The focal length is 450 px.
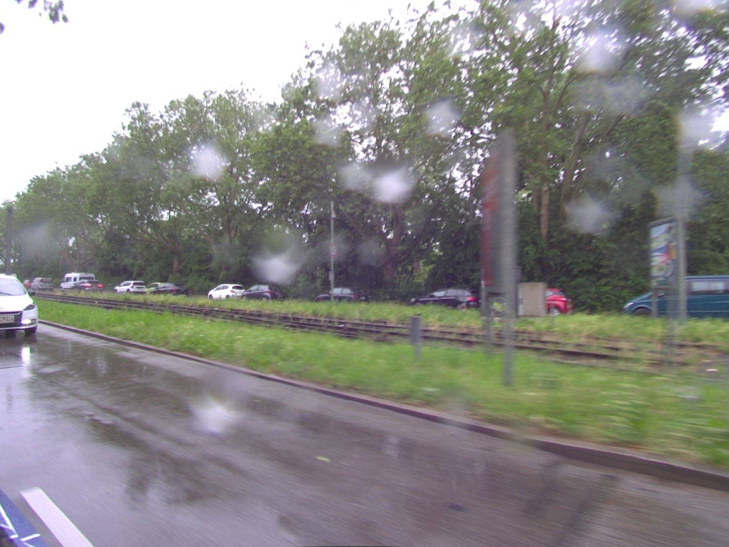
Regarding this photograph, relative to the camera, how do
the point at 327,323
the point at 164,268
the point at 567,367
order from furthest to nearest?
the point at 164,268 > the point at 327,323 > the point at 567,367

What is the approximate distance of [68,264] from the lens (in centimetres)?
7486

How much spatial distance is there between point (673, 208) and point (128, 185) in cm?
4876

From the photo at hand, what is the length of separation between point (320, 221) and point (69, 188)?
43573 millimetres

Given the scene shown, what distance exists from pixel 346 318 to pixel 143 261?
51.4 metres

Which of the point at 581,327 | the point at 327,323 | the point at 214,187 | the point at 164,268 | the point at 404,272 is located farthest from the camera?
the point at 164,268

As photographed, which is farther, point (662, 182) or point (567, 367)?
point (662, 182)

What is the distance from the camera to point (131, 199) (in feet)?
150

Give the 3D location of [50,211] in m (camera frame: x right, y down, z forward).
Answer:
(-45.81, -8.78, 65.22)

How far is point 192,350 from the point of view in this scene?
372 inches

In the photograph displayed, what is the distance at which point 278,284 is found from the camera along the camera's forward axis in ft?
142

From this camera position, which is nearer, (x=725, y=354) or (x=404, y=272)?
(x=725, y=354)

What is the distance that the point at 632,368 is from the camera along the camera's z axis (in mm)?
9834

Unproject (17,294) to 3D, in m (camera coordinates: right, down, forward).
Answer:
(-10.26, 0.62, 13.20)

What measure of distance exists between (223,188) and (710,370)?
3745cm

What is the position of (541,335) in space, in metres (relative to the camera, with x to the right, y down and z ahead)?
(5.33, 1.82, 13.82)

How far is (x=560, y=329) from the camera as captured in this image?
14.0m

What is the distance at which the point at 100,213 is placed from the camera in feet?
156

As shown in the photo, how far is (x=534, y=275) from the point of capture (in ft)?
90.9

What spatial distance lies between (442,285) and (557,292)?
7473 millimetres

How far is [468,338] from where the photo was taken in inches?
583

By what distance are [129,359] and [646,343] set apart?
12.6 meters

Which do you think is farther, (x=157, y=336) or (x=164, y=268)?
(x=164, y=268)
